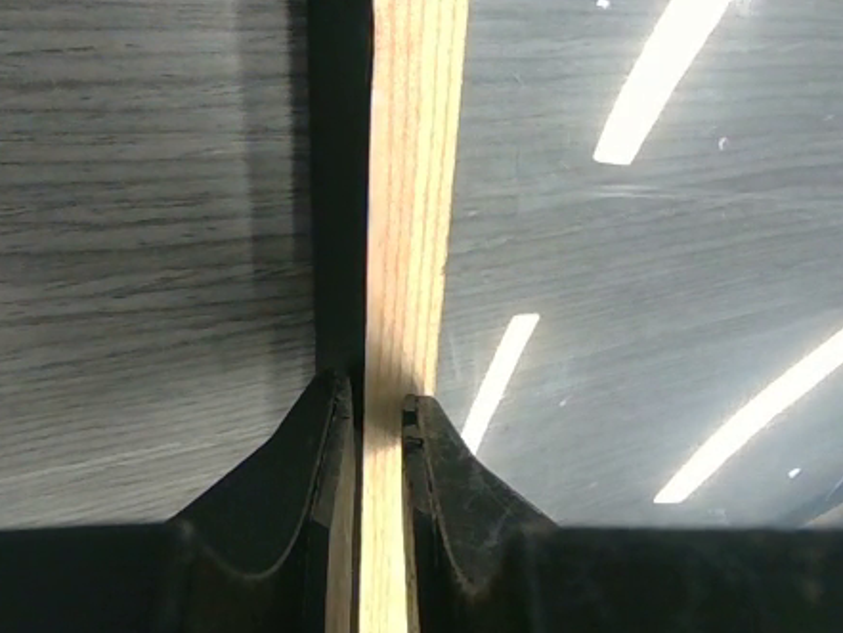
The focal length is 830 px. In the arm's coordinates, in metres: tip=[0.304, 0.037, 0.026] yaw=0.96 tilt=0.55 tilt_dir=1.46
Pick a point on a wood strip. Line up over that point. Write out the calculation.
Wood strip: pixel (402, 339)
Where the gripper would land: (339, 349)
Offset right in the picture: about 0.005 m
Offset up in the picture: about 0.012 m
Picture right, in the arm's axes = (cos(yaw), sin(yaw)) = (cos(0.96), sin(0.96)) = (0.574, 0.819)
Picture up, in the arm's axes = (-sin(yaw), cos(yaw)) = (-0.819, 0.574)
Move = offset right * picture right + offset up * picture up = 0.005 * (0.574, 0.819) + 0.012 * (-0.819, 0.574) = (-0.007, 0.011) m
Goal = tip + move = (0.304, 0.037) + (-0.007, 0.011) = (0.297, 0.048) m
Distance to move = sqrt((-0.007)^2 + 0.011^2) = 0.013 m
Lined up before moving (within 0.02 m)? 0.013 < 0.02, so yes
